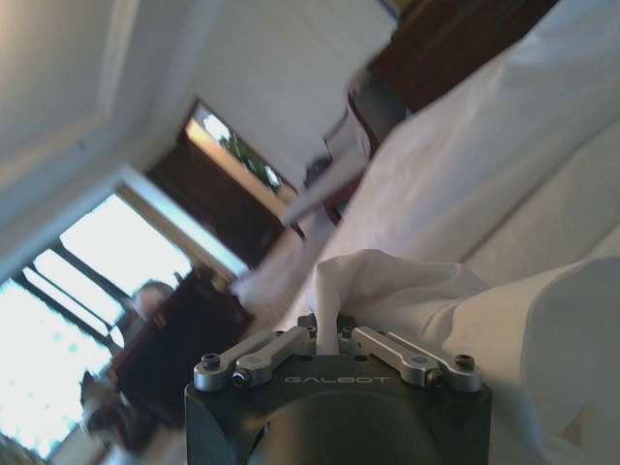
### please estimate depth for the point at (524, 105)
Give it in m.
0.38 m

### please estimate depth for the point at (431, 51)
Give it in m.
2.59 m

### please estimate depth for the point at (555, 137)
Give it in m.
0.36 m

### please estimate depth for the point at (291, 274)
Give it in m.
3.63 m

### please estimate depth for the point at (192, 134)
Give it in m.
5.11 m

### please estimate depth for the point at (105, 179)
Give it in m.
4.34 m

